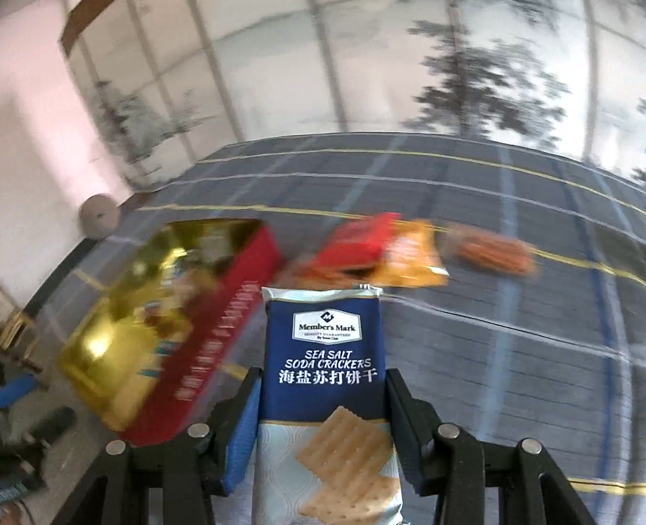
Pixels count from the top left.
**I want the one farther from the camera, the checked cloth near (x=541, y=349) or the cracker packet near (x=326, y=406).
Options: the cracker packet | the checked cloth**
the checked cloth

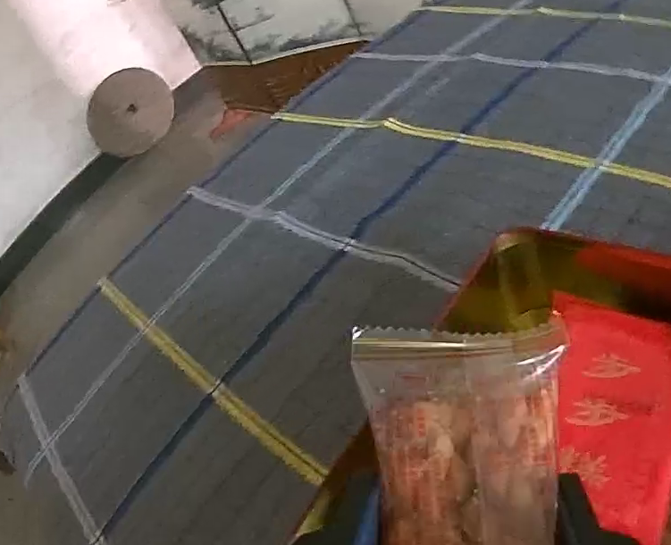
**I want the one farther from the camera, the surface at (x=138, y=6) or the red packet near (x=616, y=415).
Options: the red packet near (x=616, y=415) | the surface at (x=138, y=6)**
the surface at (x=138, y=6)

